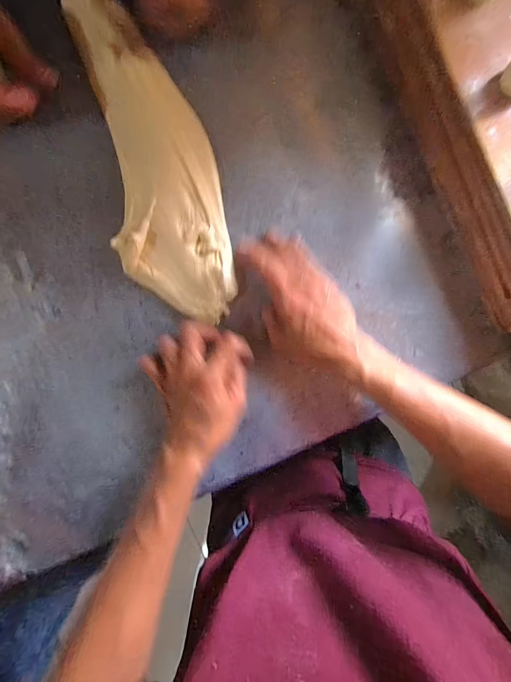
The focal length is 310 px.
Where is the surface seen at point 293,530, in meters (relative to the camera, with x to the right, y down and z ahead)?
(0.042, 0.192, 0.344)

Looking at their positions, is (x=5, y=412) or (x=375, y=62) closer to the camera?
(x=375, y=62)

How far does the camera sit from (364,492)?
42.2 cm

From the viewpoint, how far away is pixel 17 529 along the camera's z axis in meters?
0.368

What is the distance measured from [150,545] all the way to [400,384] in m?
0.260

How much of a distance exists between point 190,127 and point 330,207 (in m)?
0.174

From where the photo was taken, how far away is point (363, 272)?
1.118 ft

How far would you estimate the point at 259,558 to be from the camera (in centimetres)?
32.4

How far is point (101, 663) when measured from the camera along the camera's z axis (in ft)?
0.913

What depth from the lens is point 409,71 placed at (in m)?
0.286

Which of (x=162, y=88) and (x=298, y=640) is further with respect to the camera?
(x=162, y=88)

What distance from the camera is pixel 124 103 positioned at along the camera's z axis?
0.311 meters

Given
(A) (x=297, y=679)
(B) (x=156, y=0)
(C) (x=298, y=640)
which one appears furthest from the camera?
(B) (x=156, y=0)

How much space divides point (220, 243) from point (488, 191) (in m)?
0.274

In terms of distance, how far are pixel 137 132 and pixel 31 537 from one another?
439 millimetres

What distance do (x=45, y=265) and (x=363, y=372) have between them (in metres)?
0.346

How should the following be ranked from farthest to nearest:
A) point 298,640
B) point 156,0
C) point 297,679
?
point 156,0, point 298,640, point 297,679

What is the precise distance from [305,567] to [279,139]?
42.4 cm

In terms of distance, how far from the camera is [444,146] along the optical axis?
0.962ft

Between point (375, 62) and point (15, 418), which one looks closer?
point (375, 62)

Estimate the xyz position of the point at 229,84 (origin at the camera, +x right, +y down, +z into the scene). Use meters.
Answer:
(-0.027, -0.285, 0.318)

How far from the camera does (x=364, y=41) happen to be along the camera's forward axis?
29.0 centimetres

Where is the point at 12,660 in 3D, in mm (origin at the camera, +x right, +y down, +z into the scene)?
(-309, 406, 474)
